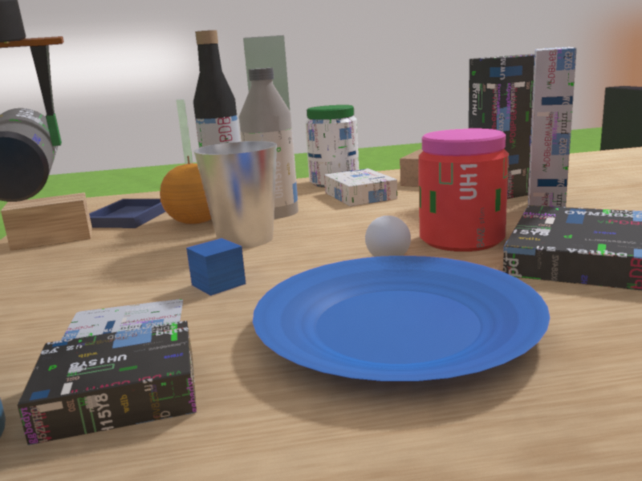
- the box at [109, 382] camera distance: 31.4 centimeters
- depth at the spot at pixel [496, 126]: 70.1 centimeters
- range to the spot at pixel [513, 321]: 38.4 centimeters
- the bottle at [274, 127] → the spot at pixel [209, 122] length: 15.8 centimeters
